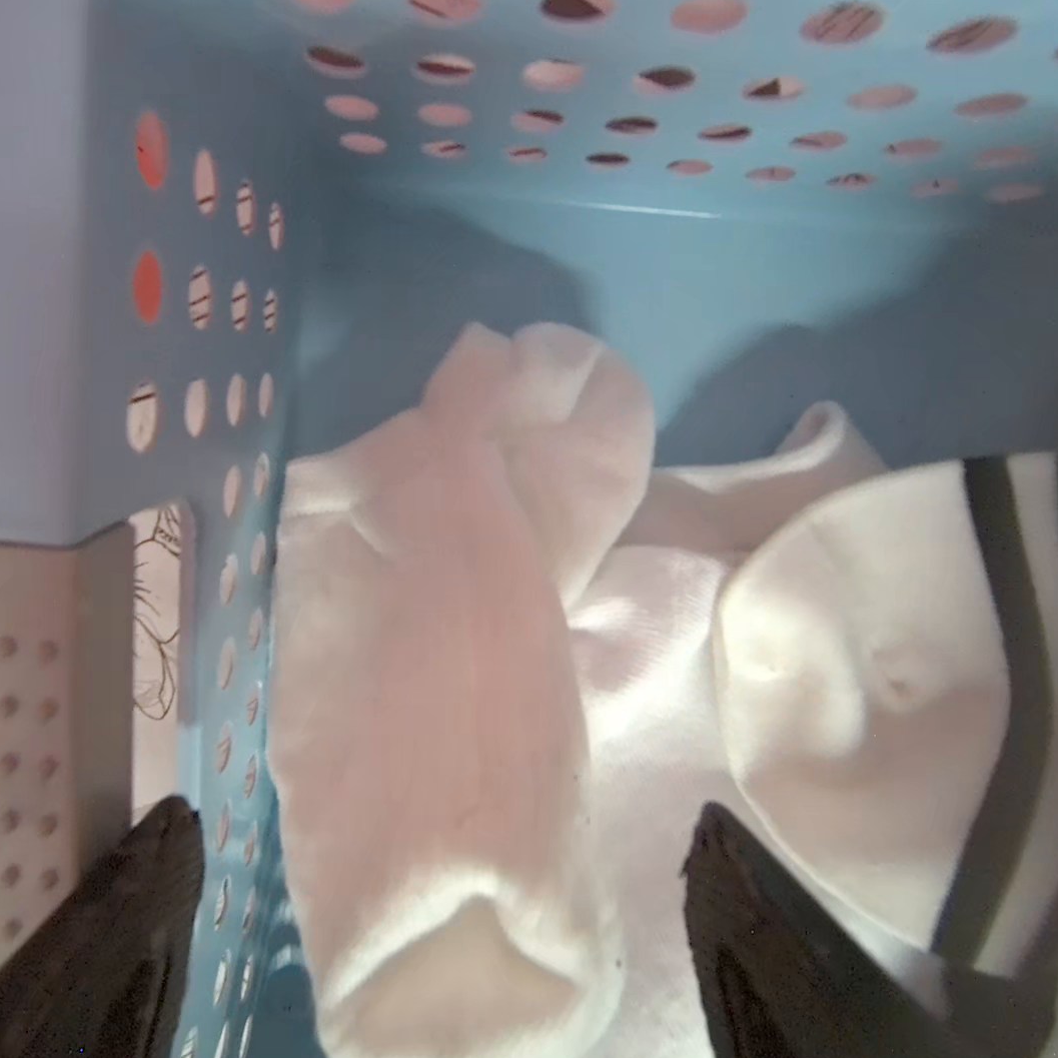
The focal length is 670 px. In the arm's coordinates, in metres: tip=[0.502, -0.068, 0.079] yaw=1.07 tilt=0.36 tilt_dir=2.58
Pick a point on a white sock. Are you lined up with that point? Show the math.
White sock: at (431, 599)
Going straight down, the gripper lands at: (445, 839)
Gap right in the picture ≈ -0.001 m
Gap up in the picture ≈ 0.028 m
Picture right, in the arm's axes = (cos(yaw), sin(yaw)) = (cos(1.07), sin(1.07)) = (0.480, 0.877)
Picture up, in the arm's axes = (-sin(yaw), cos(yaw)) = (-0.877, 0.480)
Move = gap right × picture right + gap up × picture up = -0.001 × (0.480, 0.877) + 0.028 × (-0.877, 0.480) = (-0.025, 0.013) m
Target = tip + move = (0.502, -0.068) + (-0.025, 0.013) = (0.477, -0.055) m
Distance to move = √((-0.025)² + 0.013²) = 0.028 m
Lined up (within 0.02 m)? 0.028 ≥ 0.02, so no
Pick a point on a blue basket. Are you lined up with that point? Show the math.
Blue basket: at (37, 233)
Going straight down, the gripper lands at: (445, 839)
Gap right in the picture ≈ -0.040 m
Gap up in the picture ≈ 0.074 m
Picture right, in the arm's axes = (cos(yaw), sin(yaw)) = (cos(1.07), sin(1.07)) = (0.480, 0.877)
Picture up, in the arm's axes = (-sin(yaw), cos(yaw)) = (-0.877, 0.480)
Move = gap right × picture right + gap up × picture up = -0.040 × (0.480, 0.877) + 0.074 × (-0.877, 0.480) = (-0.084, 0.000) m
Target = tip + move = (0.502, -0.068) + (-0.084, 0.000) = (0.418, -0.068) m
Distance to move = √((-0.084)² + 0.000²) = 0.084 m
Lined up (within 0.02 m)? 0.084 ≥ 0.02, so no
